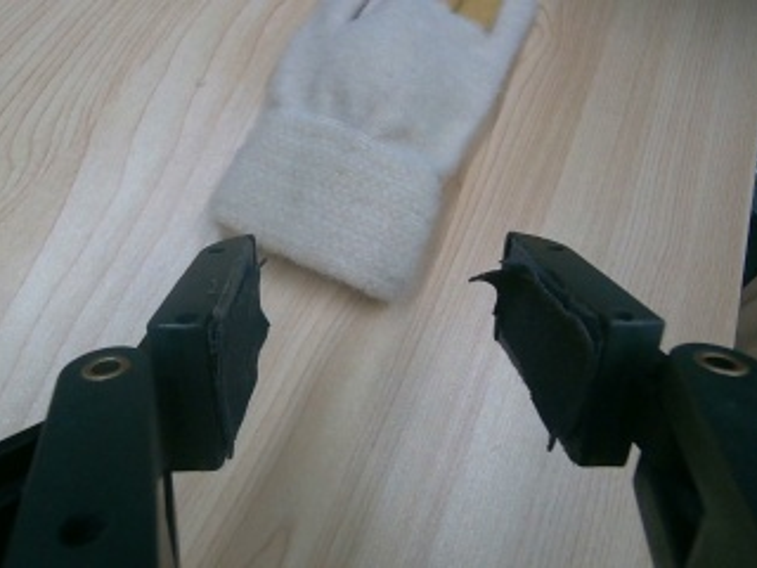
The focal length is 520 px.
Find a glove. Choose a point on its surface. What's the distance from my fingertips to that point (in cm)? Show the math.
Where the fingertips would meet: at (389, 318), depth ≈ 11.4 cm
Glove: at (389, 76), depth ≈ 19.3 cm
Forward = object depth - fingertip depth = 19.3 - 11.4 = 7.9 cm
Right of the fingertips ≈ 0.7 cm
Down from the fingertips ≈ -8.6 cm
Distance = √(forward² + right² + down²) = √(7.9² + 0.7² + (-8.6)²) = 11.7 cm
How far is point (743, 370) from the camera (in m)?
0.070
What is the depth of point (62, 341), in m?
0.166
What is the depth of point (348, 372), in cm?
17.2
